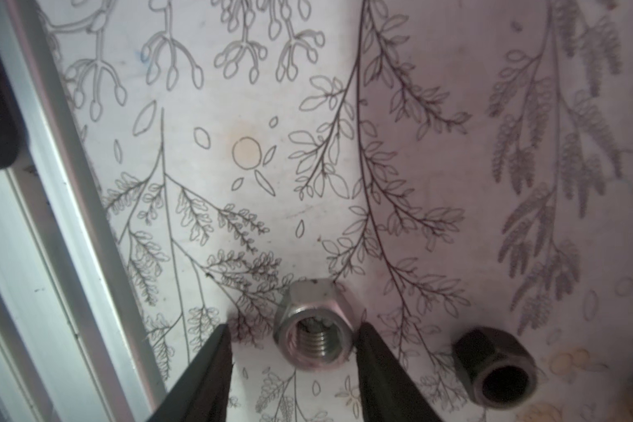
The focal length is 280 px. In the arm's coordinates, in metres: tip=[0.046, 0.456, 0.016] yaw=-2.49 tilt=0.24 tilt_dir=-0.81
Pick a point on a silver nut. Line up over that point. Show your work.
Silver nut: at (316, 326)
Spot straight below the gripper: (290, 342)
Error right in the picture ≈ 0.009 m
Error up in the picture ≈ 0.003 m
Picture right, in the arm's axes = (cos(yaw), sin(yaw)) = (cos(-2.49), sin(-2.49)) = (-0.795, -0.606)
Picture up, in the arm's axes = (-sin(yaw), cos(yaw)) = (0.606, -0.795)
Move = error right × picture right + error up × picture up = 0.009 × (-0.795, -0.606) + 0.003 × (0.606, -0.795) = (-0.005, -0.008) m
Target = tip + move = (0.046, 0.456) + (-0.005, -0.008) = (0.041, 0.448) m
Length of the move = √((-0.005)² + (-0.008)²) = 0.009 m
Already lined up (within 0.02 m)? 0.009 < 0.02, so yes
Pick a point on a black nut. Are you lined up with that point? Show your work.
Black nut: at (494, 364)
Spot straight below the gripper: (290, 342)
Error right in the picture ≈ 0.063 m
Error up in the picture ≈ 0.001 m
Picture right, in the arm's axes = (cos(yaw), sin(yaw)) = (cos(-2.49), sin(-2.49)) = (-0.795, -0.606)
Picture up, in the arm's axes = (-sin(yaw), cos(yaw)) = (0.606, -0.795)
Move = error right × picture right + error up × picture up = 0.063 × (-0.795, -0.606) + 0.001 × (0.606, -0.795) = (-0.049, -0.039) m
Target = tip + move = (0.046, 0.456) + (-0.049, -0.039) = (-0.003, 0.417) m
Length of the move = √((-0.049)² + (-0.039)²) = 0.063 m
Lined up (within 0.02 m)? 0.063 ≥ 0.02, so no
